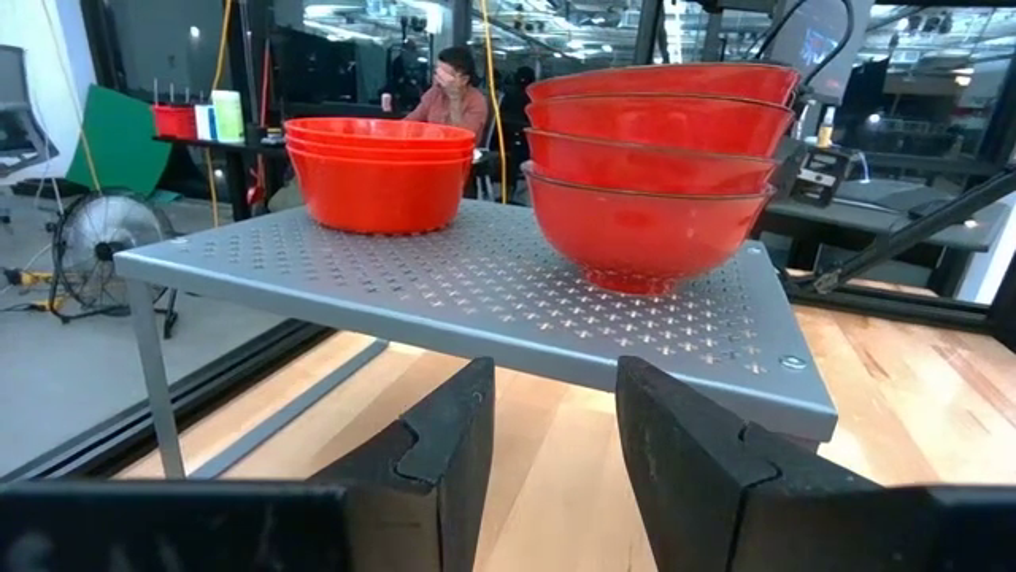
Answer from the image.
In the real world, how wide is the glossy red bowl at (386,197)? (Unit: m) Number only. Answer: 0.05
